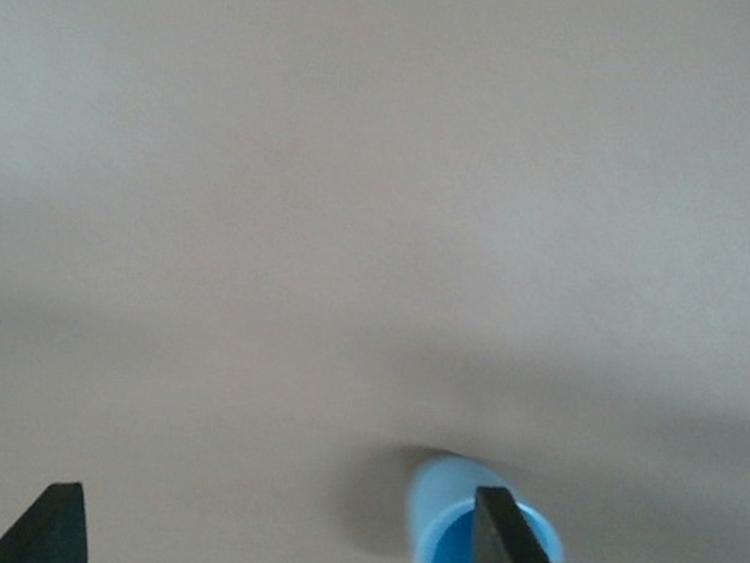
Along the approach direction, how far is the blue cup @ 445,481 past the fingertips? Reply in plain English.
Along where the gripper points, the separation between its tips and the blue cup @ 445,481 is 10.0 inches.
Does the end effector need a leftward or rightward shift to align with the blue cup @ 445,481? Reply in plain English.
To grasp the blue cup @ 445,481, the jaws have to slide right.
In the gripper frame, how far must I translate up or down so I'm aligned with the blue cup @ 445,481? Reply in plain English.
The TCP, moving up or down in the gripper frame to center on the blue cup @ 445,481, needs to go 3.7 inches down.
